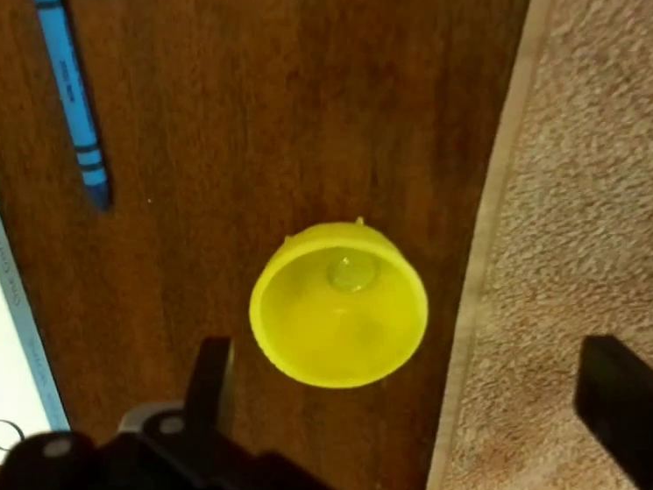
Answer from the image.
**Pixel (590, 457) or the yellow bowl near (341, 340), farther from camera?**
I'd go with pixel (590, 457).

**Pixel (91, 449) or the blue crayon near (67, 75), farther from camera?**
I'd go with the blue crayon near (67, 75).

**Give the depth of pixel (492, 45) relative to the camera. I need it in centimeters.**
I'd estimate 20.7 centimeters.

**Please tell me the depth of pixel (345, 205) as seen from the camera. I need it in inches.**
Its depth is about 9.1 inches.

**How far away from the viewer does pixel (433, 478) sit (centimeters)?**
About 29.4 centimeters.

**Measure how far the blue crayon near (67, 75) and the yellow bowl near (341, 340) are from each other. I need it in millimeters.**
Estimated: 128 millimeters.

